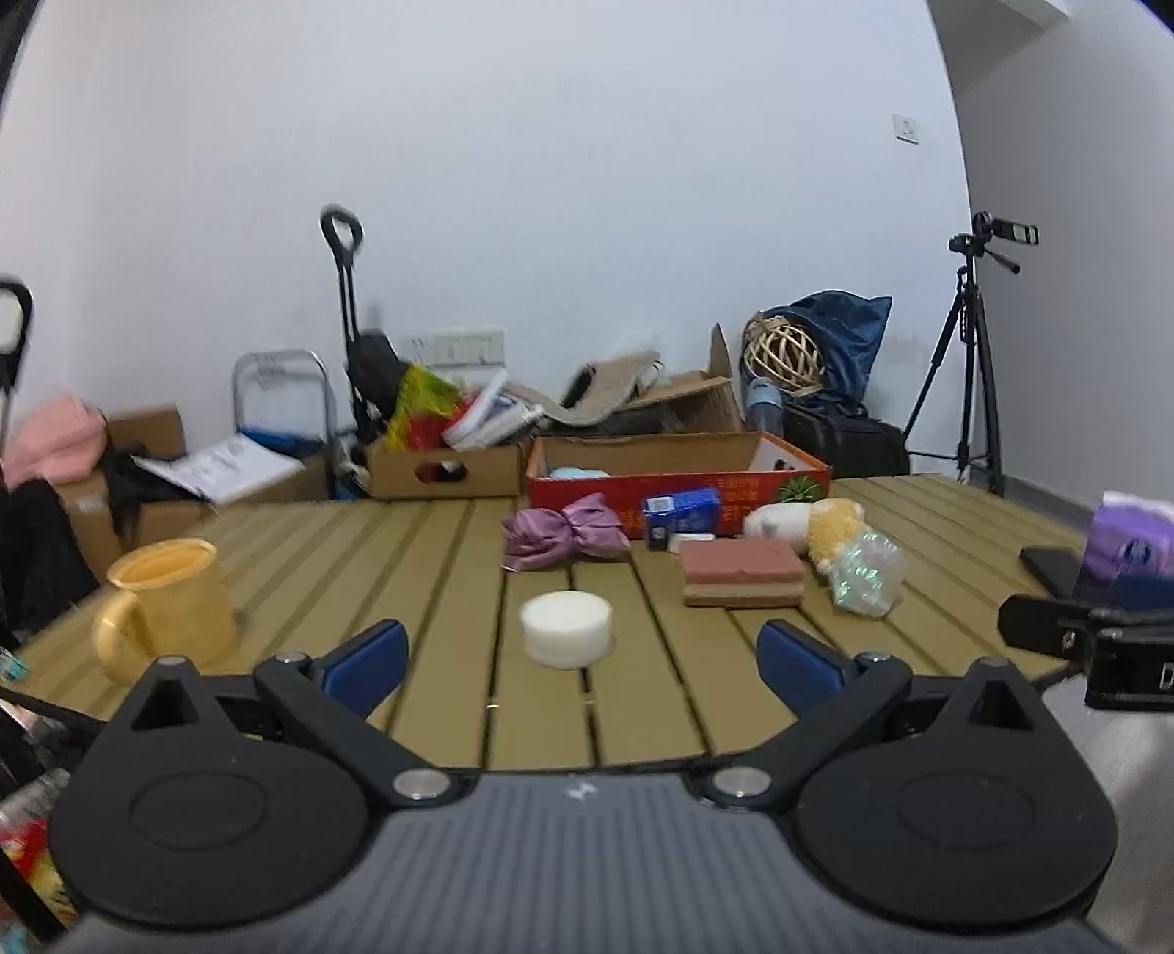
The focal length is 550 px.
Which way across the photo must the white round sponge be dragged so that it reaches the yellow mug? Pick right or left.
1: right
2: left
2: left
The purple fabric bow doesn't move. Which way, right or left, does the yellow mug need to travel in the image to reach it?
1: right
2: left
1: right
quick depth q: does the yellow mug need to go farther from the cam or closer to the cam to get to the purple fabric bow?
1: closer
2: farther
2: farther
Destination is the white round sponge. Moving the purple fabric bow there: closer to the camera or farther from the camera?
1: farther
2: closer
2: closer
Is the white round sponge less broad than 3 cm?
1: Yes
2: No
2: No
